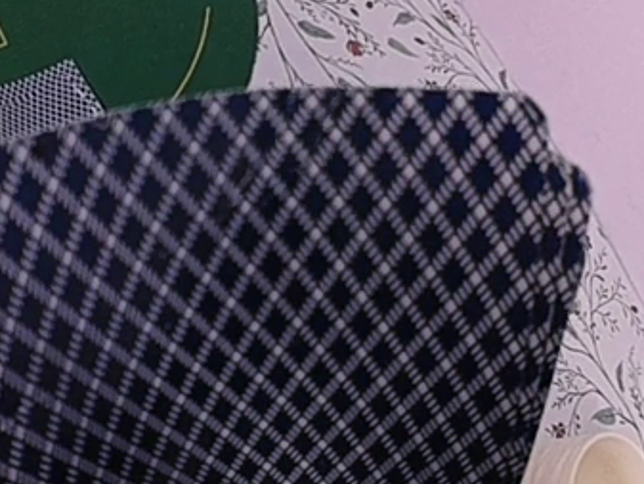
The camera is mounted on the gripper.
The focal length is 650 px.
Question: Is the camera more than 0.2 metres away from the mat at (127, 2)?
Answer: Yes.

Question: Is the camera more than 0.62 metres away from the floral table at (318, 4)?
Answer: No.

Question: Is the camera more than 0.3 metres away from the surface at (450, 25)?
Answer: Yes.

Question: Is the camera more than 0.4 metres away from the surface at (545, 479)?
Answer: No.

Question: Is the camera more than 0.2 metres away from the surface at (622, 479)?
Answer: Yes.

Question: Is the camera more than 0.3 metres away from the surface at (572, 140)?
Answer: Yes.

